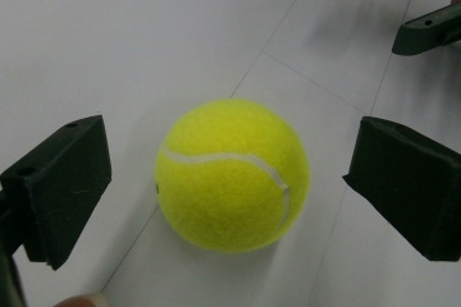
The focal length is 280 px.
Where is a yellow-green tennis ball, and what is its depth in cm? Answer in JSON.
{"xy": [232, 166], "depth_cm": 9.4}
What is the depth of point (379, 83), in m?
0.220
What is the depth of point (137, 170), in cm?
15.0
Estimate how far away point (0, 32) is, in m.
0.163
